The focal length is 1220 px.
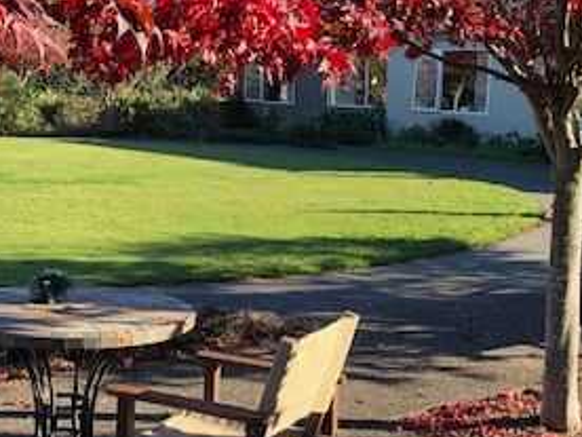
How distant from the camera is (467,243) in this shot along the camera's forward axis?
13.8m

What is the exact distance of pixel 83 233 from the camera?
1354 cm

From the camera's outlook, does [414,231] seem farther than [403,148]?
No

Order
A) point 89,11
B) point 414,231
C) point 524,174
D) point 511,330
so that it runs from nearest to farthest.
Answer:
point 89,11 < point 511,330 < point 414,231 < point 524,174

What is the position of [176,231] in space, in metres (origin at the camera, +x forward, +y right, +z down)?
(13.94, -1.32, 0.15)

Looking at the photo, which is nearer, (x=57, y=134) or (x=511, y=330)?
(x=511, y=330)

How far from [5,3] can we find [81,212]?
1324 cm

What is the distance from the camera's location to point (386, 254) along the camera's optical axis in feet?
41.4

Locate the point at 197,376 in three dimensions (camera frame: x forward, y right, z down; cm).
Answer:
(715, -55, 93)

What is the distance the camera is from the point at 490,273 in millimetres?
11888

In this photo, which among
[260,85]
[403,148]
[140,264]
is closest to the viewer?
[140,264]

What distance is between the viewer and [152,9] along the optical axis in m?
2.93

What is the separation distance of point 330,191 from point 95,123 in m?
16.9

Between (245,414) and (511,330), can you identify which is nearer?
(245,414)

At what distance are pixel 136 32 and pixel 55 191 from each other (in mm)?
15586

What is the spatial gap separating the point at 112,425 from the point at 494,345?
3.30 meters

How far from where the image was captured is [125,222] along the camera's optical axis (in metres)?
14.6

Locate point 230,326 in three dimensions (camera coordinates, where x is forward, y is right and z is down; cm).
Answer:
(801, -40, 70)

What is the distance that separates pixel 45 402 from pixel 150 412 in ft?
5.14

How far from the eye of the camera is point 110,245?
41.4 feet

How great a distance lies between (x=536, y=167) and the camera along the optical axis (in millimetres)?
26233

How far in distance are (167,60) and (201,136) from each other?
30.4 meters

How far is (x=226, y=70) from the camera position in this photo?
4.60 meters
